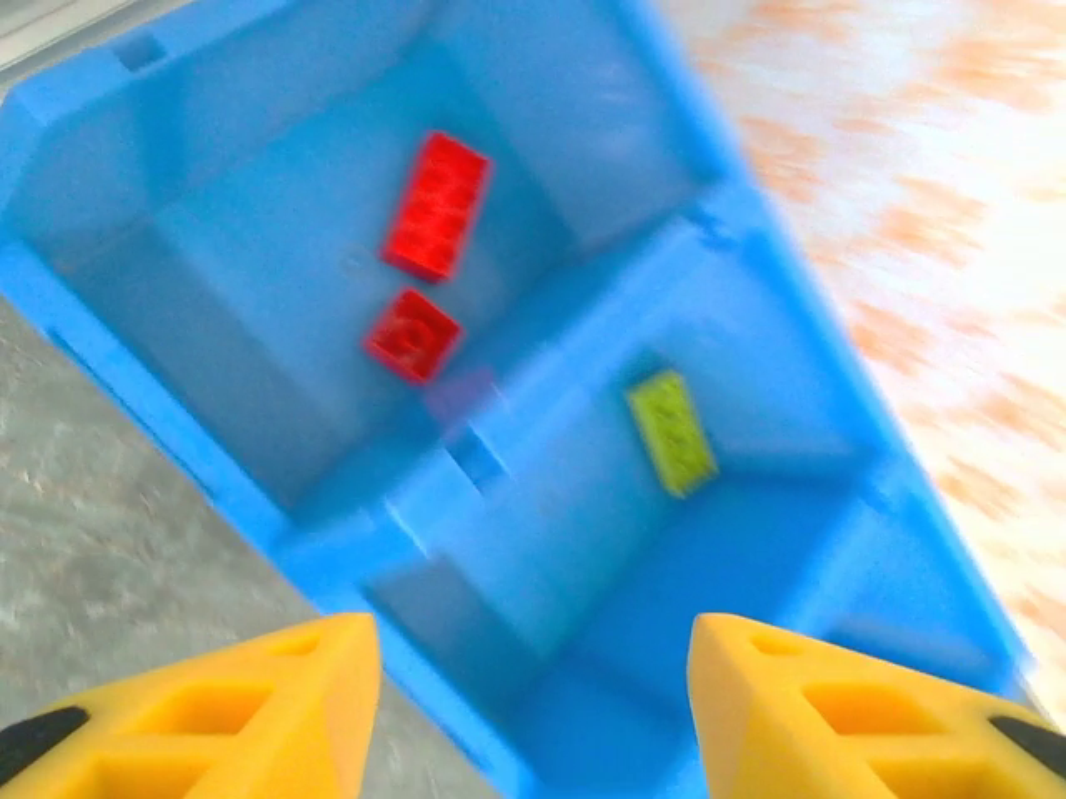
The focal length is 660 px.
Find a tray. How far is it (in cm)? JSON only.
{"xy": [482, 458], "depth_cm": 21.0}
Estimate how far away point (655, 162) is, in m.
0.285
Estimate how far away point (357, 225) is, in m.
0.304
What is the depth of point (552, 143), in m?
0.321
